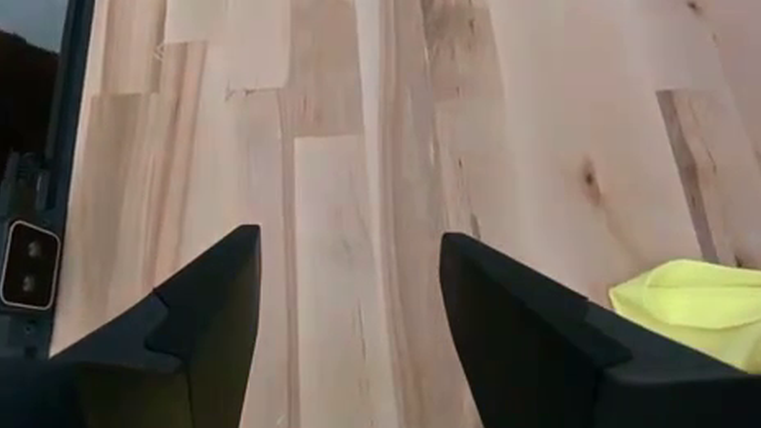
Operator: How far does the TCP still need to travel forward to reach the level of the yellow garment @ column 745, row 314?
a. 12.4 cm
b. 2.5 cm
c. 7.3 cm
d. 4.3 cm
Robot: a.
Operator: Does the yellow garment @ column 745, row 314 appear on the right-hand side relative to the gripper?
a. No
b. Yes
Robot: b.
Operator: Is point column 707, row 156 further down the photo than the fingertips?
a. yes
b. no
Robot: b.
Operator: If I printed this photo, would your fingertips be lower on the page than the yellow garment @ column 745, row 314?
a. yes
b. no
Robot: b.
